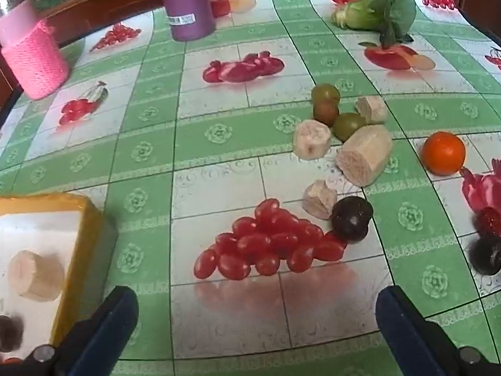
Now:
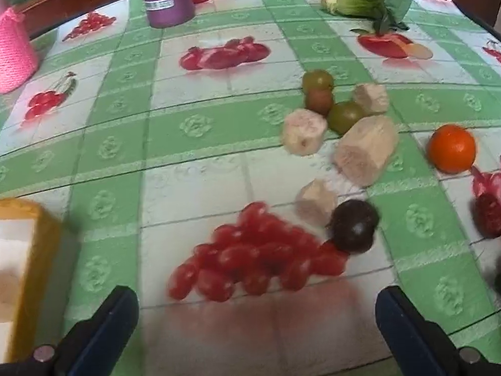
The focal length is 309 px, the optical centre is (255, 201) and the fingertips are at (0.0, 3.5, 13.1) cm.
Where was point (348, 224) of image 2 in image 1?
[345, 217]
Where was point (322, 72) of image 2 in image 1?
[329, 86]
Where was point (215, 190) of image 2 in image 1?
[235, 188]
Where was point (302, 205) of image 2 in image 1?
[308, 201]
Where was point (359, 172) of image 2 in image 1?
[357, 174]
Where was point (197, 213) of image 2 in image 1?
[219, 207]
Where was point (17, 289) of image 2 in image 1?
[63, 270]
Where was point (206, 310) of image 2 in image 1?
[225, 287]
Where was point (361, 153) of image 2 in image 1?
[357, 157]
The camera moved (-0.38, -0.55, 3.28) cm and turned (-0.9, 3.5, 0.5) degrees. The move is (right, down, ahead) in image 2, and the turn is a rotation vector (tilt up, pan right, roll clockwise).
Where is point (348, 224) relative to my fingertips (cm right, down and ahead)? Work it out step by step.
Same point in image 1: (345, 217)
Lens distortion: small
Corrected for the turn = (345, 217) rotated by (0.9, -3.5, -0.5) degrees = (325, 211)
Parallax in x = 325 - 348 = -23 px
Pixels from centre = 325 - 255 = 70 px
Depth = (focal length × move right - pixels from centre × move ahead) / parallax = (309 × (-0.38) - 70 × 3.28) / (-23) = (-117.42 - 229.6) / (-23) = -347.02 / (-23) = 15.1 cm
Right of the camera = (x - centre x) × depth / focal length = (348 - 255) × 15.1 / 309 = 4.5 cm
Down from the camera = (y - centre y) × depth / focal length = (224 - 201) × 15.1 / 309 = 1.1 cm
Offset = (right, down, depth) - fingertips = (4.5, 1.1, 15.1) - (0.0, 3.5, 13.1) = (4.5, -2.4, 2.0) cm
Between the fingers? no
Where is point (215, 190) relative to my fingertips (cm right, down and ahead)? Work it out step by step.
Same point in image 1: (235, 188)
Lens distortion: small
Corrected for the turn = (235, 188) rotated by (0.9, -3.5, -0.5) degrees = (216, 183)
Parallax in y = 183 - 190 = -7 px, too small to triangulate
Estimated depth ≈ 18.5 cm
Right of the camera = (x - centre x) × depth / focal length = (215 - 255) × 18.5 / 309 = -2.4 cm
Down from the camera = (y - centre y) × depth / focal length = (190 - 201) × 18.5 / 309 = -0.7 cm
Offset = (right, down, depth) - fingertips = (-2.4, -0.7, 18.5) - (0.0, 3.5, 13.1) = (-2.4, -4.2, 5.4) cm
Between the fingers? no
